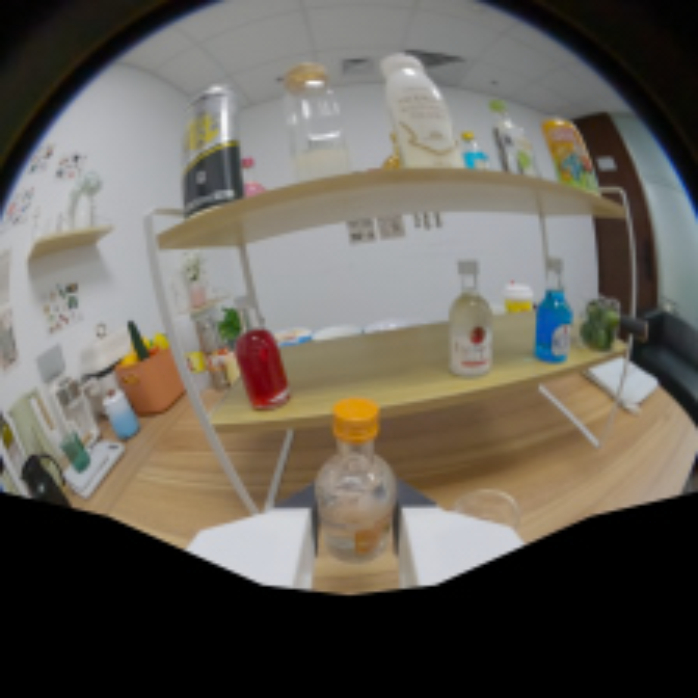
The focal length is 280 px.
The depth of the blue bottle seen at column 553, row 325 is 196 millimeters.
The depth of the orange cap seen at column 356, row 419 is 86 millimeters.
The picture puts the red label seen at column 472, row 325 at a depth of 201 millimeters.
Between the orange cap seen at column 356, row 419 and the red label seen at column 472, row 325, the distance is 154 millimeters.
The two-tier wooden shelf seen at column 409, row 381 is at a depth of 235 millimeters.
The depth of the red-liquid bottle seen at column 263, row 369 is 215 millimeters.
